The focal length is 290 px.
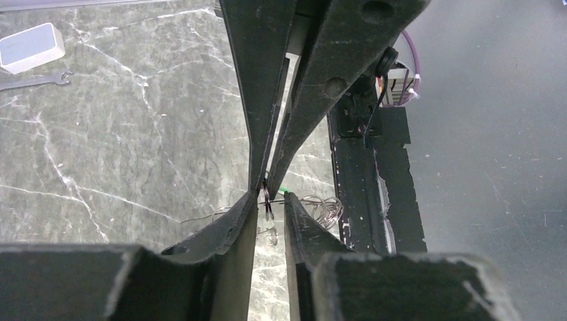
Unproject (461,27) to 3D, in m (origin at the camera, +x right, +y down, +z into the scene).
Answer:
(0.328, -0.248, 0.525)

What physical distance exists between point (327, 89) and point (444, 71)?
496 mm

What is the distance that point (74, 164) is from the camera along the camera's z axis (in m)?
0.476

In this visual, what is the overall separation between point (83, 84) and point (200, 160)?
276 mm

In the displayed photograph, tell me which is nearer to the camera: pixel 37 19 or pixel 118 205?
pixel 118 205

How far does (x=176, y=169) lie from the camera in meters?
0.464

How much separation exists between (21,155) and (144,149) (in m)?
0.215

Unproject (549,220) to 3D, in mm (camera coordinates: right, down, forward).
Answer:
(386, 84, 413)

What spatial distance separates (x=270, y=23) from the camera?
80mm

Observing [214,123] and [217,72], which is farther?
[217,72]

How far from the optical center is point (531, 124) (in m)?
0.461

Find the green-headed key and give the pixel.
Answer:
[283,192]

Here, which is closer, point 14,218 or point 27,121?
point 14,218

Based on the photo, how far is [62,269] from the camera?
0.106ft

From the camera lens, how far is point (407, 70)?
49.3 cm

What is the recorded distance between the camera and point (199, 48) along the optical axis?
538mm

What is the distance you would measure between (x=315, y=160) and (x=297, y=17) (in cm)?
38.3

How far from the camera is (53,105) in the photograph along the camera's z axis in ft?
1.683
